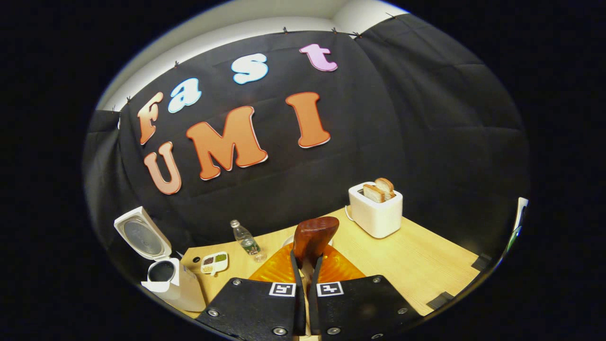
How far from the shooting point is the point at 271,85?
1.999 feet

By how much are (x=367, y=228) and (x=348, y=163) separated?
405 mm

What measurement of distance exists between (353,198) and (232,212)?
0.609 m

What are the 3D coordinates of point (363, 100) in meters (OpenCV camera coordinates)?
(0.327, -0.466, 0.697)

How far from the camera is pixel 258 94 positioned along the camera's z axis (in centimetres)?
61.0

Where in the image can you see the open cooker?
(165, 282)

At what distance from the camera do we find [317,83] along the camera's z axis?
0.645 m

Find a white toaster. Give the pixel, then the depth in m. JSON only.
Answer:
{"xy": [376, 213], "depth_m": 0.397}

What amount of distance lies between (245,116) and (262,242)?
0.680 m

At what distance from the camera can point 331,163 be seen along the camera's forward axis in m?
0.744

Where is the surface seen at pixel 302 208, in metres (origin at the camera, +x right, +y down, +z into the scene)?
(-0.010, 0.202, 0.773)

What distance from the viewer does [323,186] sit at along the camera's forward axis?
76.4 centimetres

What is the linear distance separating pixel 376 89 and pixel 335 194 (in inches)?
29.34

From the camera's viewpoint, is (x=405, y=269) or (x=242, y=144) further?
(x=242, y=144)

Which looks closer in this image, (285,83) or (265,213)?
(285,83)

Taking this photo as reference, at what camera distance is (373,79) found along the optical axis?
0.675 metres

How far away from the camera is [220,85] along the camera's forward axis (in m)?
0.561

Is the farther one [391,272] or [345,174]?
[345,174]

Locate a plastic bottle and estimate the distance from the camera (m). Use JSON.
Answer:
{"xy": [246, 239], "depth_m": 0.471}

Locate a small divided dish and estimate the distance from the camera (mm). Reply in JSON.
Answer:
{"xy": [213, 263], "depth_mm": 492}

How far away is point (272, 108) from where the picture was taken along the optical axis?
63.8 centimetres
